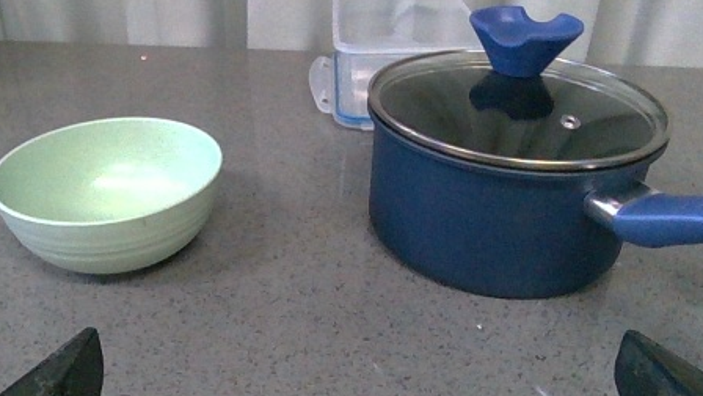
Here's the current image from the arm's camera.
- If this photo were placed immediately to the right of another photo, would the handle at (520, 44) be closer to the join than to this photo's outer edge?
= no
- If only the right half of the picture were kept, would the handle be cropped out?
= no
